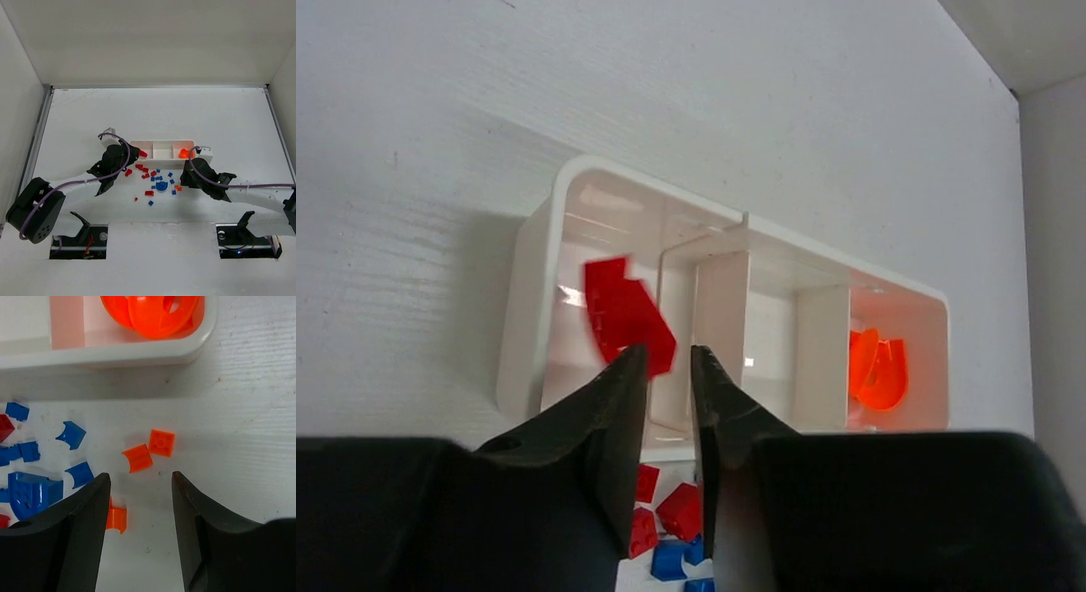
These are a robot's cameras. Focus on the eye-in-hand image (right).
Q1. how far sideways is the red lego seen at (x=619, y=310) from the tool tip
I need it in centimeters.
A1. The sideways correction needed to align the end effector with the red lego seen at (x=619, y=310) is 2.0 centimetres to the left.

Q2. Does the TCP fall short of the red lego seen at (x=619, y=310) after 3.3 centimetres along its heading?
A2. No

